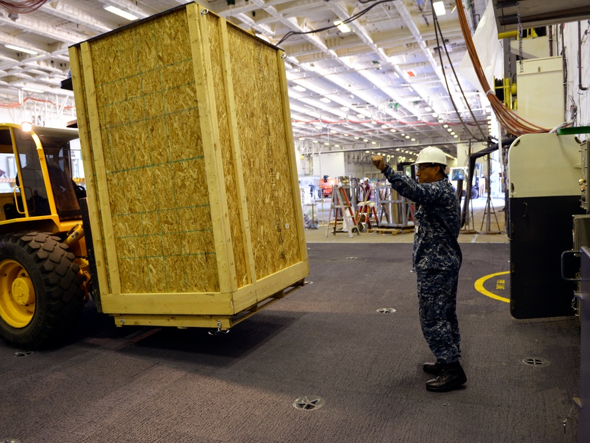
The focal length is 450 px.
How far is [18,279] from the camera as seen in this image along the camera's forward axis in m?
4.49

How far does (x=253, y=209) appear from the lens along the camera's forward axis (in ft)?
13.2

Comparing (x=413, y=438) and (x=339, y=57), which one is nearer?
(x=413, y=438)

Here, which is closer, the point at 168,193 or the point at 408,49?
the point at 168,193

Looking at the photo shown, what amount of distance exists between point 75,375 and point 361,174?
42837mm

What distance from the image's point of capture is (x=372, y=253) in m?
9.53

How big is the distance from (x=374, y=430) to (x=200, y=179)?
7.39 feet

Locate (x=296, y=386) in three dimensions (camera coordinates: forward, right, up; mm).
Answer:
(3348, 10, -1242)

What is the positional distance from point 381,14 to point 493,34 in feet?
14.6

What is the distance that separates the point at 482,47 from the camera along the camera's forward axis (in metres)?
6.82

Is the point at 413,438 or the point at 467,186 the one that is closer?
the point at 413,438

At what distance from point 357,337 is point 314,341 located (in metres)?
0.43

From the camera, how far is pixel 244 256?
12.5 feet

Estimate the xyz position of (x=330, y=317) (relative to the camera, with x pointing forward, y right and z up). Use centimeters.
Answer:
(508, 41, -109)

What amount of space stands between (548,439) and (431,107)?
20928 millimetres

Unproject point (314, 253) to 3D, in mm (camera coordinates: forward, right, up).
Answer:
(10045, 433, -725)

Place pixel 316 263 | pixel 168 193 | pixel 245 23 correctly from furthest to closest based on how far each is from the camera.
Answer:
pixel 245 23 → pixel 316 263 → pixel 168 193

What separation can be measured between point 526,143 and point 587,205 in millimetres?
869

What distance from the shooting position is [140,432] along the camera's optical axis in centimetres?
280

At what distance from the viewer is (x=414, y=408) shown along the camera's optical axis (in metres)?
2.94

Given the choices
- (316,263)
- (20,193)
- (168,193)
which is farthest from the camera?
(316,263)

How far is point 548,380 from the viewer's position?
10.7 ft

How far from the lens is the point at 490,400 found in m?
3.01
